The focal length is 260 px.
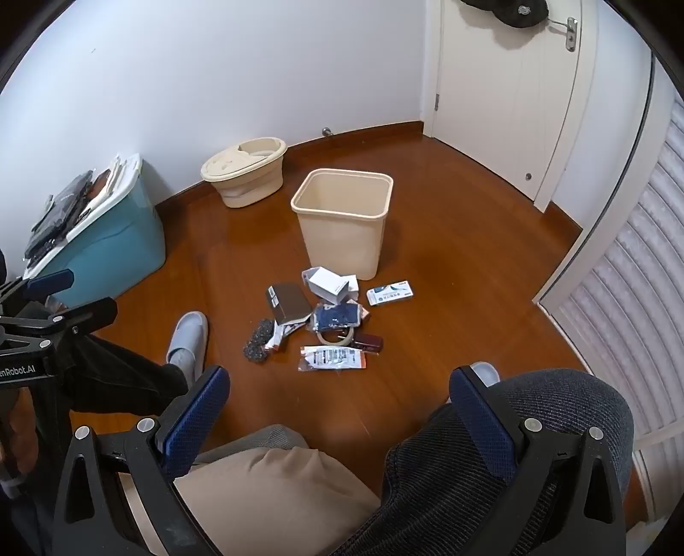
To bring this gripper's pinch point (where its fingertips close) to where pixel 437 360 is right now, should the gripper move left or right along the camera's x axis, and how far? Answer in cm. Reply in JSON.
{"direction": "right", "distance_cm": 23.4}

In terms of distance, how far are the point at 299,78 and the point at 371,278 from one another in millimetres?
971

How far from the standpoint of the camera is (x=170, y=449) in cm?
6.2

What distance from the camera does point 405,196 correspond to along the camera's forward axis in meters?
1.011

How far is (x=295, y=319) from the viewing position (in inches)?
27.95

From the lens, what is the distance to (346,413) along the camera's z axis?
580 mm

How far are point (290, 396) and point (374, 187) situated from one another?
605 millimetres

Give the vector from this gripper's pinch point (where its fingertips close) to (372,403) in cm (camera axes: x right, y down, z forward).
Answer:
(6.3, 23.2, 46.3)

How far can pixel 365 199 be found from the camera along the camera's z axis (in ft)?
2.541

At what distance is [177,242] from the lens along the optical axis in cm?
92.5

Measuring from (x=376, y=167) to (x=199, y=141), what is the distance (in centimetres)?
82.4

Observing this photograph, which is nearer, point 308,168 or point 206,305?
point 206,305

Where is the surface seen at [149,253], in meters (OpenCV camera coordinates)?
(-0.706, -0.127, 0.778)

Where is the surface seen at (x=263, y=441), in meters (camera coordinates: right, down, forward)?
(-0.127, 0.237, 0.358)

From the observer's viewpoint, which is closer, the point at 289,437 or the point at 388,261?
the point at 289,437

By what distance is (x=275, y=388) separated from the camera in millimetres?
617

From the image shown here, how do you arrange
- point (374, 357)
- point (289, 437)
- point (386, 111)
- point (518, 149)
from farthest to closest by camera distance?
point (386, 111) > point (518, 149) > point (374, 357) > point (289, 437)

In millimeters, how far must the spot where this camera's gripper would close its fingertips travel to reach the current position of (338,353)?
544

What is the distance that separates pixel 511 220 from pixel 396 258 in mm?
574

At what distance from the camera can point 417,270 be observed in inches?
31.51

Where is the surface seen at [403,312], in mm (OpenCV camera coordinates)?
(160, 65, 722)

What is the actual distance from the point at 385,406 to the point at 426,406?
3.89 inches

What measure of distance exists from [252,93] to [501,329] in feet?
4.273

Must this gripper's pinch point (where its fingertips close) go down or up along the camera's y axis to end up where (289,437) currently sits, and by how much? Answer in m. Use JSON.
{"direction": "down", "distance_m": 0.201}

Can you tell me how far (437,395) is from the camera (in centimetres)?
59.4

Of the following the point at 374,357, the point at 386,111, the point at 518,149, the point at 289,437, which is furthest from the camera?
the point at 386,111
